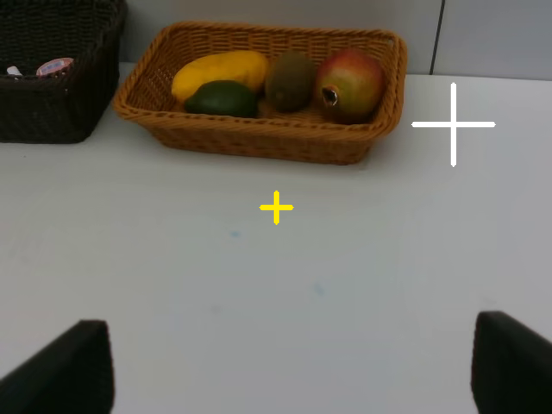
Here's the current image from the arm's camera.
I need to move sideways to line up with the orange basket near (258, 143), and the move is 0.8 inches left.
